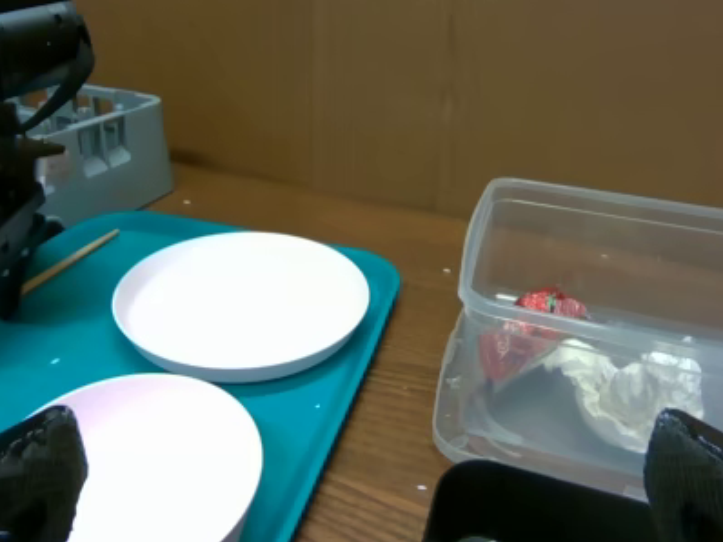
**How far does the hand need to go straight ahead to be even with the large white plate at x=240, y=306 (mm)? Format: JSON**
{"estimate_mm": 307}

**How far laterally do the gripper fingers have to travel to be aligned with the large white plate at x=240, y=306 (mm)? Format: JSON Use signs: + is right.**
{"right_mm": -94}

